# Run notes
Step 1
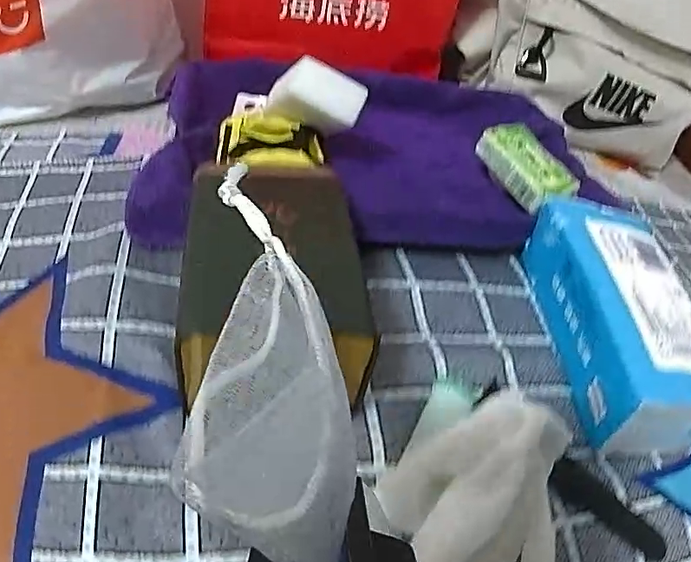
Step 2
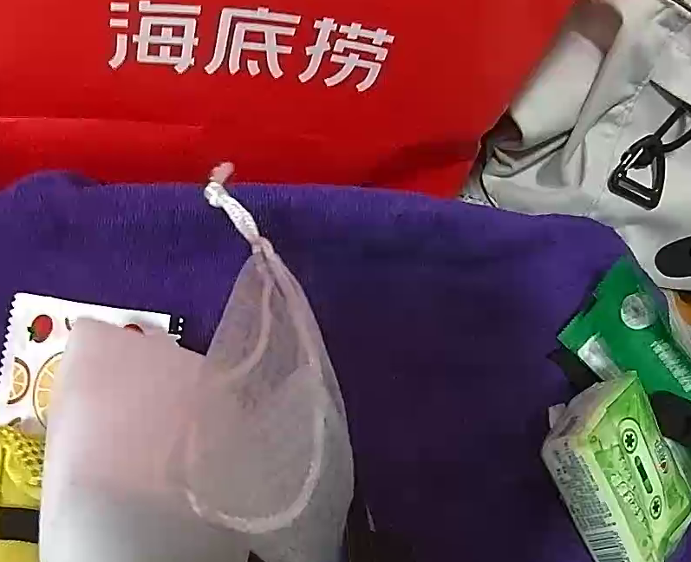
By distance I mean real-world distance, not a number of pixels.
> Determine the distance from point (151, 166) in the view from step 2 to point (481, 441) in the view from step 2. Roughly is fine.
About 172 mm.
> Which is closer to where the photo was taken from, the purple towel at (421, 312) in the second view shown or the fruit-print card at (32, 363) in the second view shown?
The fruit-print card.
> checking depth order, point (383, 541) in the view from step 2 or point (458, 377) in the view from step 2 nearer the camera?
Point (383, 541) in the view from step 2.
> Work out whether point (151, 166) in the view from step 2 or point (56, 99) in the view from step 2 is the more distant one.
Point (151, 166) in the view from step 2.
